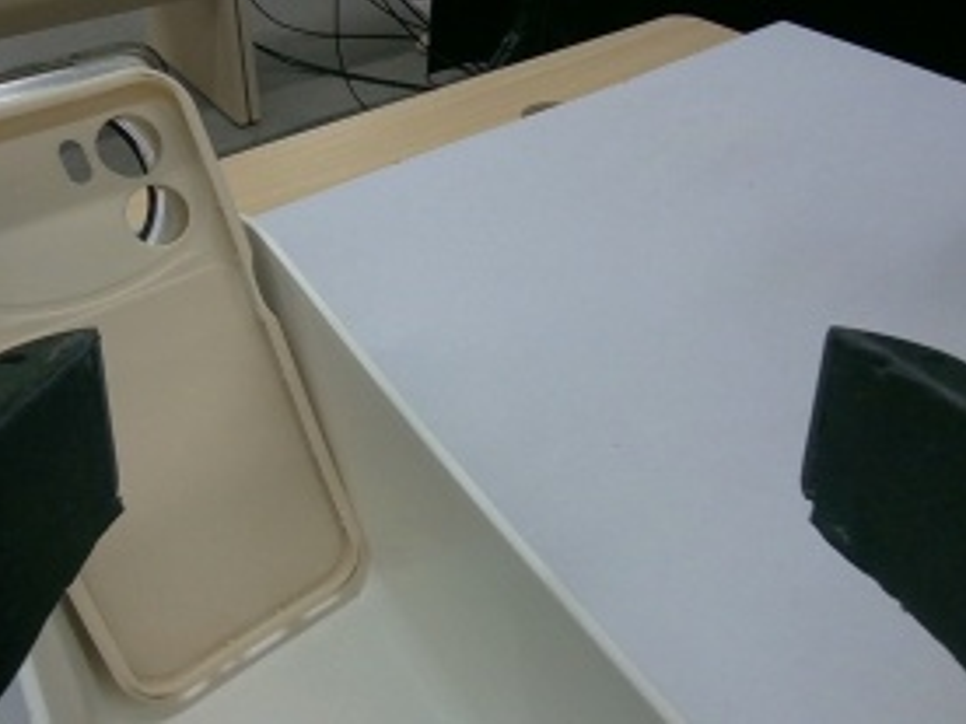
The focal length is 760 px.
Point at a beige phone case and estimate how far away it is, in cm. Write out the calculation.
Location: (131, 393)
Edges: (11, 77), (235, 666)
Size in pixels = √((235 - 11)² + (666 - 77)²) = 630 px
Physical size ≈ 17.7 cm
Distance = focal length × physical size / size in pixels = 760 × 17.7 / 630 = 21.4 cm
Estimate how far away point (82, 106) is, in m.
0.206
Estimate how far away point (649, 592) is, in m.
0.249
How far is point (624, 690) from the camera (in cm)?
13.9
